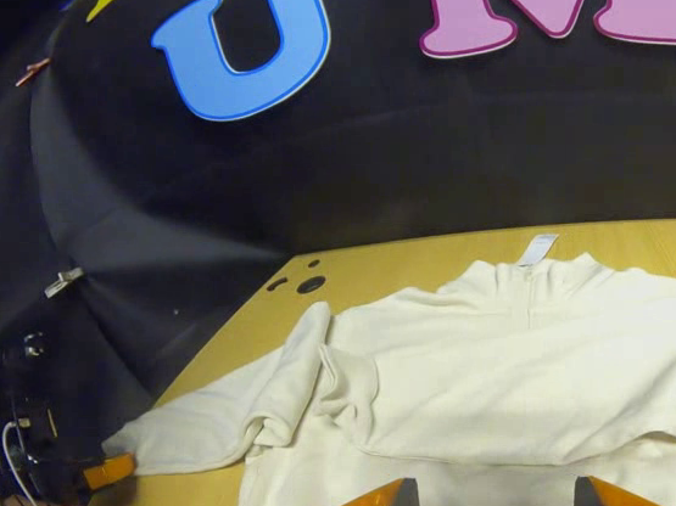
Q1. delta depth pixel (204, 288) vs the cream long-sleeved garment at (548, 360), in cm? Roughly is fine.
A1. 53 cm

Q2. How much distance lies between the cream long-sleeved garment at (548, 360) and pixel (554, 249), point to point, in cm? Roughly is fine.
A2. 26 cm

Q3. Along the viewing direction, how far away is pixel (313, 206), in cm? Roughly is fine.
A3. 70 cm

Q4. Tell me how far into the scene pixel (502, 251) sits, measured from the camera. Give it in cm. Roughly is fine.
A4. 55 cm

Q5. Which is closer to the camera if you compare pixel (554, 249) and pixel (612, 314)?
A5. Pixel (612, 314)

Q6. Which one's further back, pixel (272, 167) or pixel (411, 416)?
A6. Pixel (272, 167)

